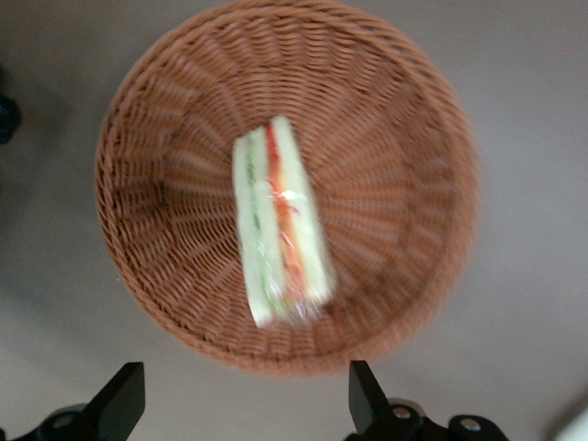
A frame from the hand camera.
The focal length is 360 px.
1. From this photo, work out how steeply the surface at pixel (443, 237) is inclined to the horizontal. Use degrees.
53
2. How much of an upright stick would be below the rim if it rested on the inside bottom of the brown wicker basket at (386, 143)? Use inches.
1.8
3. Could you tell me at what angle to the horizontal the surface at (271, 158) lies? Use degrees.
47
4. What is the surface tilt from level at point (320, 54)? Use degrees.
53
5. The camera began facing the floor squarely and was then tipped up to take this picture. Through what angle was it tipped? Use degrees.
14
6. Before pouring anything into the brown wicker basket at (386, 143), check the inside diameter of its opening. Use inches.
10.9
